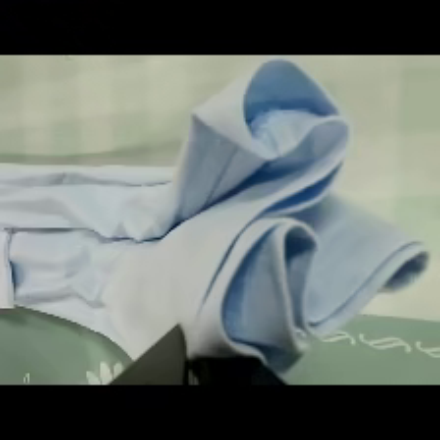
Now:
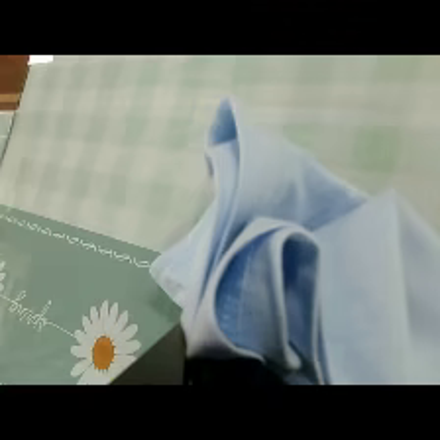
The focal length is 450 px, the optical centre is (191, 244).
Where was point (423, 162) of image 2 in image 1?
[94, 155]
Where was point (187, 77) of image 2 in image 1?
out of view
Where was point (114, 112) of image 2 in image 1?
out of view
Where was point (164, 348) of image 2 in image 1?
on the gripper
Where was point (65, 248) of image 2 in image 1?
out of view
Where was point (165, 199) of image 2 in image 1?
out of view
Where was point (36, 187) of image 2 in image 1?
out of view
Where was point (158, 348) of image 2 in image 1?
on the gripper
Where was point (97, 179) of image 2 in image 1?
out of view
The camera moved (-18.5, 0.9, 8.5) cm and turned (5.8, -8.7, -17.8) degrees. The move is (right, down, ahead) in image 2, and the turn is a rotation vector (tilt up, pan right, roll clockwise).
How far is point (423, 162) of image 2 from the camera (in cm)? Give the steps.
Same point in image 1: (94, 155)
Lens distortion: small
Corrected for the turn = (94, 155) rotated by (-5.8, 8.7, 17.8) degrees = (187, 188)
Shift in x = 187 - 423 = -236 px
Pixels from centre = 187 - 191 = -4 px
Depth = (focal length * move right - pixels from centre * move ahead) / shift = (450 * (-18.5) - (-4) * 8.5) / (-236) = (-8325 - (-34)) / (-236) = -8291 / (-236) = 35.1 cm
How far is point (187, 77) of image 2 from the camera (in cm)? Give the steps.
Same point in image 1: out of view, so can't triangulate
Depth by eye ~ 53.6 cm
